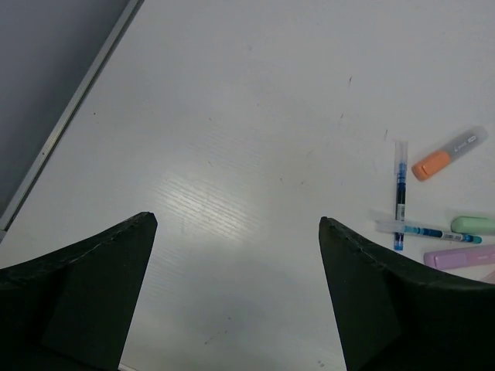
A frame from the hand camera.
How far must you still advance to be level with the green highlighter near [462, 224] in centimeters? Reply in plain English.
To be level with the green highlighter near [462, 224], the gripper must still advance 12 centimeters.

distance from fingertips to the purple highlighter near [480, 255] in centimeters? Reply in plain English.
Distance from the claw tips to the purple highlighter near [480, 255] is estimated at 38 centimeters.

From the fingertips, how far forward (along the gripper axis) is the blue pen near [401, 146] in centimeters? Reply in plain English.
Depth-wise, along the approach, the blue pen near [401, 146] lies in front of the fingers by 22 centimeters.

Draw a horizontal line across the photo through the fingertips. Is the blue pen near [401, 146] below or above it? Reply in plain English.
The blue pen near [401, 146] appears above the fingertips in the photo.

